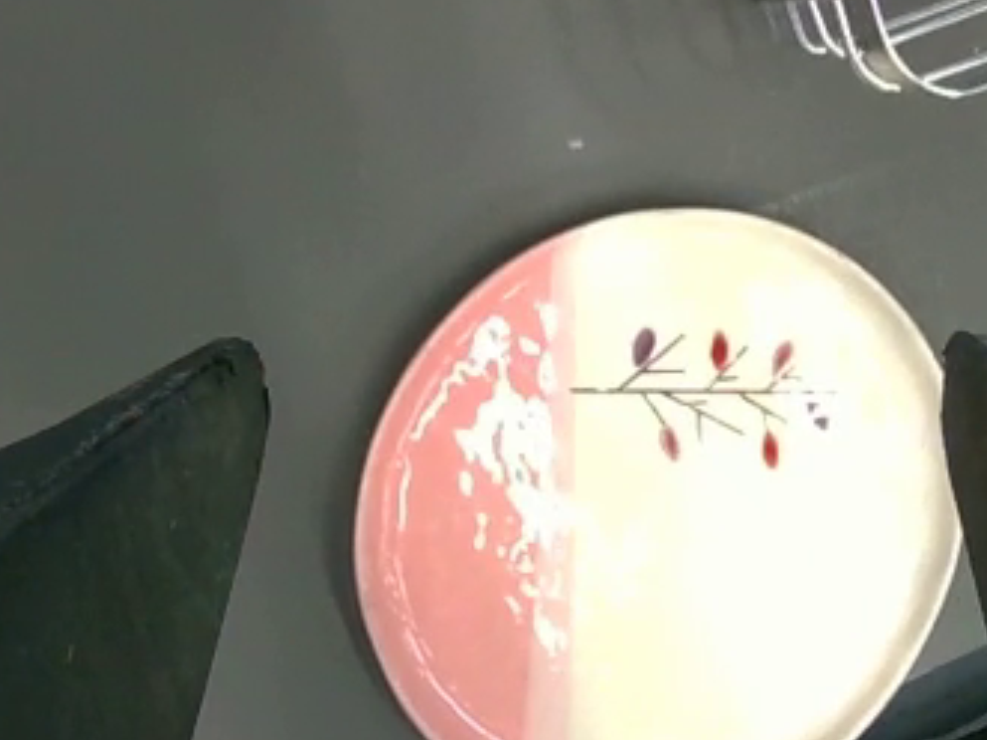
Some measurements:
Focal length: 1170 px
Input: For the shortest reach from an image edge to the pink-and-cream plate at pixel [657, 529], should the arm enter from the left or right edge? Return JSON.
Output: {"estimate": "right"}
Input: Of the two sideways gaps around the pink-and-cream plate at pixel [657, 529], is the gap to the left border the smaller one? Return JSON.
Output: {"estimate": "no"}
